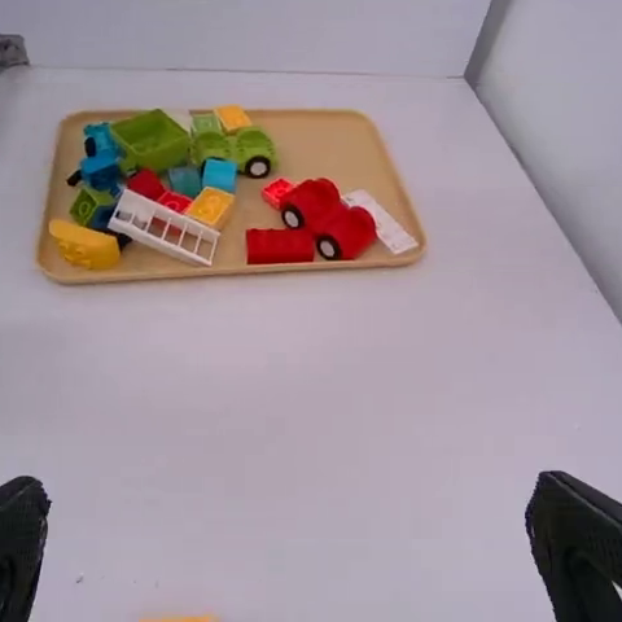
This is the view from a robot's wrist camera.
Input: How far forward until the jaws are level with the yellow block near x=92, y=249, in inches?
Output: 13.9 in
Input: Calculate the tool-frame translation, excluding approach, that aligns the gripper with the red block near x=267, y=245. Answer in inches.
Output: left 0.9 in and down 3.0 in
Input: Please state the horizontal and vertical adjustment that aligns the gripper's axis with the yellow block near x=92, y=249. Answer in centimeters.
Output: left 17.3 cm and down 6.8 cm
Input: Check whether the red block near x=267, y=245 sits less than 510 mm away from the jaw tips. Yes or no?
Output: yes
